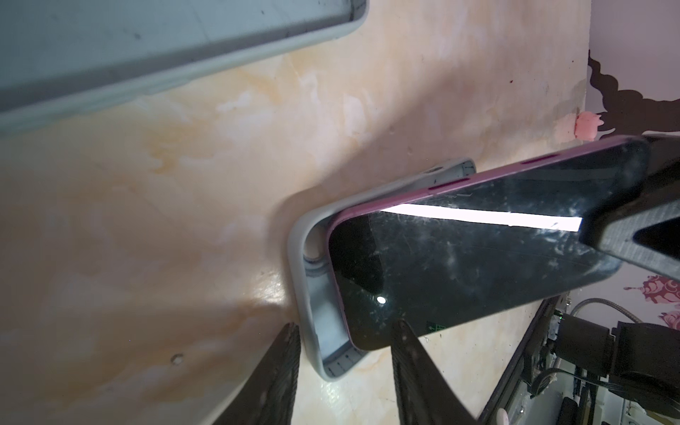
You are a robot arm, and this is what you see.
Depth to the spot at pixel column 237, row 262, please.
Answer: Somewhere near 0.085 m.
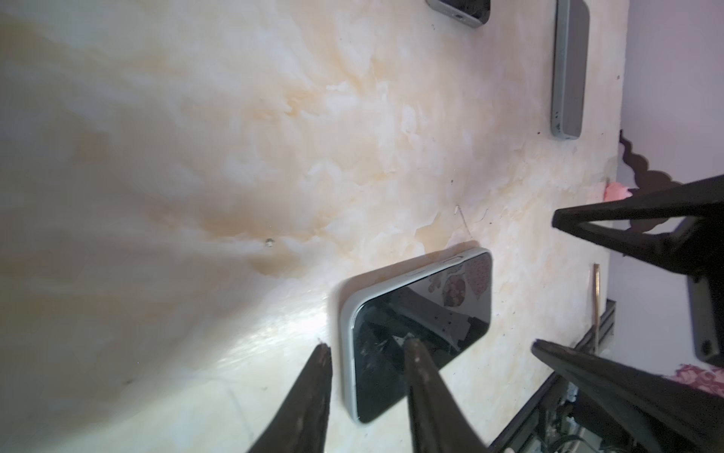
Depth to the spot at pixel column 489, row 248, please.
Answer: Somewhere near 0.234 m.
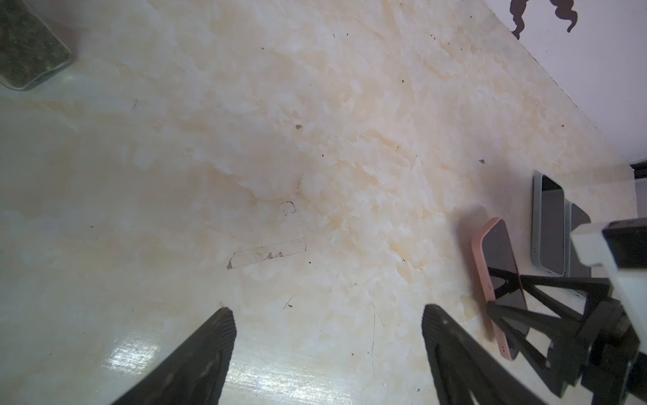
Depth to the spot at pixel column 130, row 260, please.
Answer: Somewhere near 0.161 m.
